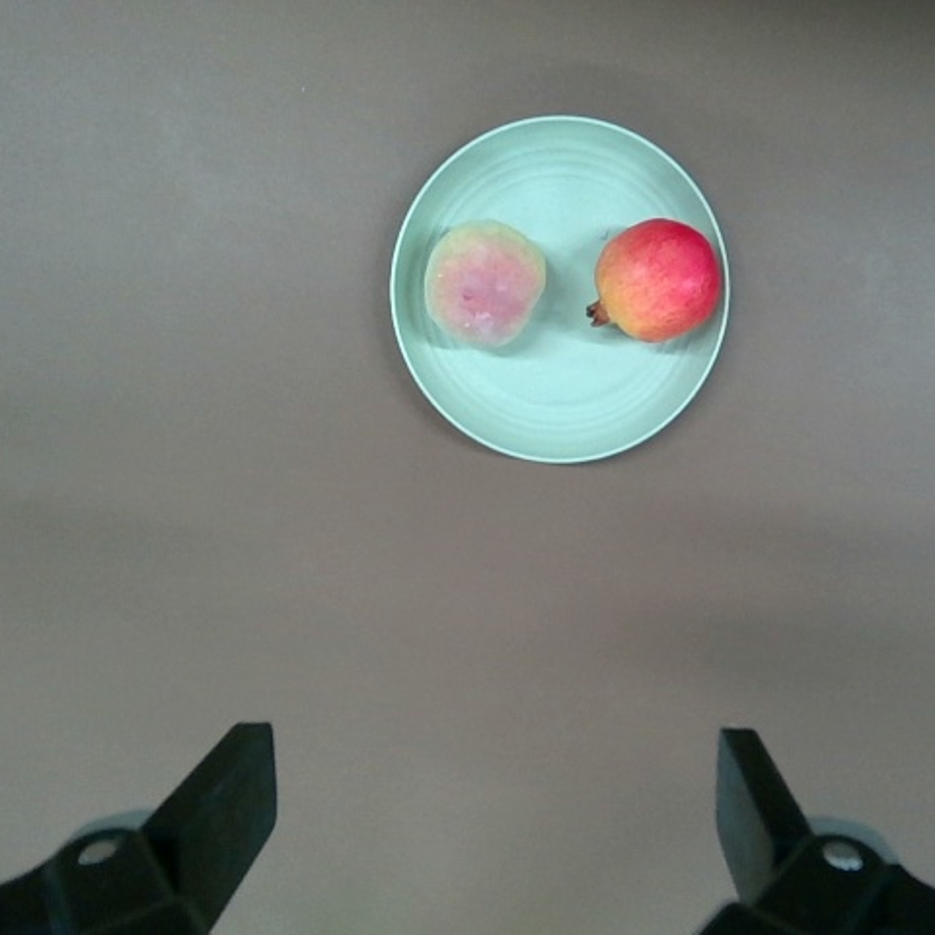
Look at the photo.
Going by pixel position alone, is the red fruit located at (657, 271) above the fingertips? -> Yes.
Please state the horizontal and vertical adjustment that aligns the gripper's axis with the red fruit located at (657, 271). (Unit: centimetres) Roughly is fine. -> Right: 8 centimetres, then up: 14 centimetres.
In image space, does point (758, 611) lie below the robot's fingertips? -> No.
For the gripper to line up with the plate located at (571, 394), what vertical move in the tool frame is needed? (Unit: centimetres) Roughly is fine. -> Up: 7 centimetres.
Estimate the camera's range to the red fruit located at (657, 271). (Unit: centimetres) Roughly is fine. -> About 45 centimetres.
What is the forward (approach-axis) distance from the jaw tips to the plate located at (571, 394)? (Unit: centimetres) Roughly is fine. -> About 38 centimetres.
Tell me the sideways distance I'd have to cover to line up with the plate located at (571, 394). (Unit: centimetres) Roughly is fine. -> Right: 3 centimetres.
